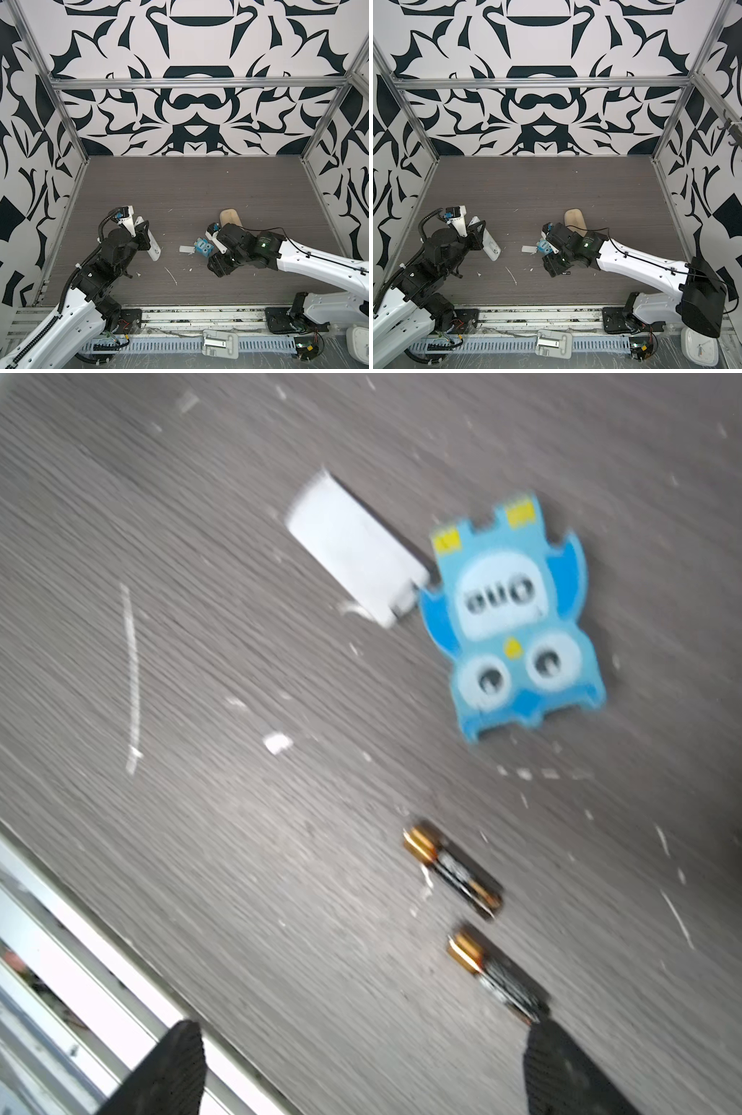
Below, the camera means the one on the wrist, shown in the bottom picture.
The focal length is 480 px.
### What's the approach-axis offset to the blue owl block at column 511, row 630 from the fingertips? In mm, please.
103 millimeters.

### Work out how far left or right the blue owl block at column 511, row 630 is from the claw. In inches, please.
2.0 inches right.

